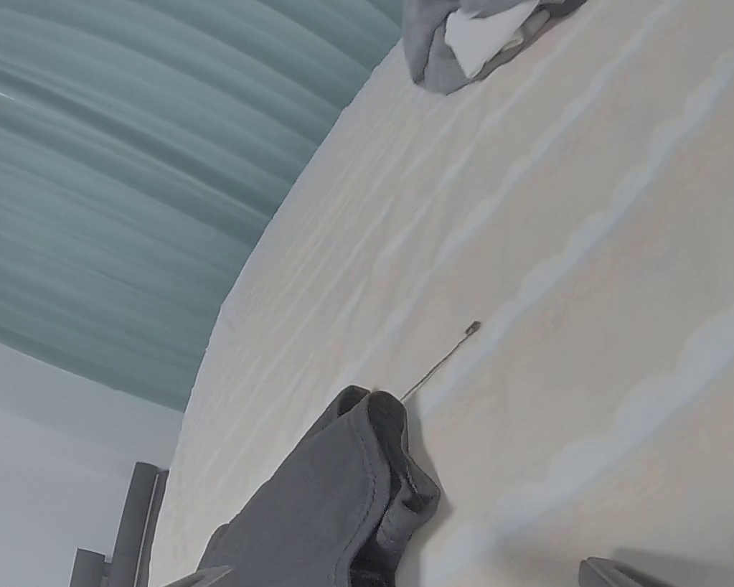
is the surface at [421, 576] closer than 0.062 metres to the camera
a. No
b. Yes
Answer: a.
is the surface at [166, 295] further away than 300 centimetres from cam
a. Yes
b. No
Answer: b.
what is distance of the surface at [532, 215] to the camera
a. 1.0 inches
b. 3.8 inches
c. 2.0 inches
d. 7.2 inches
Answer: d.
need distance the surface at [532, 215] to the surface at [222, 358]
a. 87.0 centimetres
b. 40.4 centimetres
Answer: a.
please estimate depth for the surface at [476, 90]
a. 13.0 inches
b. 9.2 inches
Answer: a.
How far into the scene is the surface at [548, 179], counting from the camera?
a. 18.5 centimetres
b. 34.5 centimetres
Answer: a.
